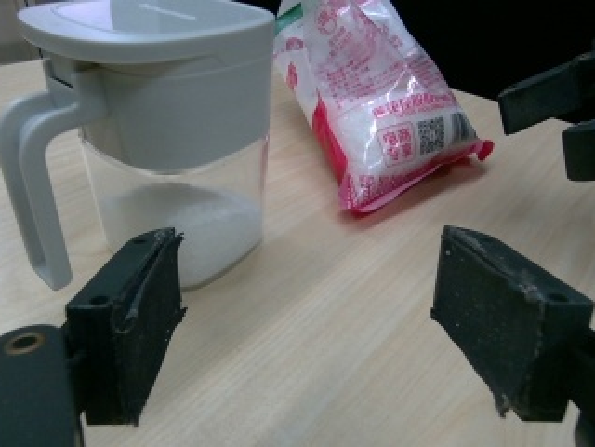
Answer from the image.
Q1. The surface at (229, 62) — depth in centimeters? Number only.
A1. 14.0

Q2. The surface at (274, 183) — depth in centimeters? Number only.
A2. 27.8

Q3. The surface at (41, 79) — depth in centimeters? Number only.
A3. 39.8

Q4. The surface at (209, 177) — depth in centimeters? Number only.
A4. 16.0

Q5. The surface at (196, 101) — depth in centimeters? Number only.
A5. 13.7

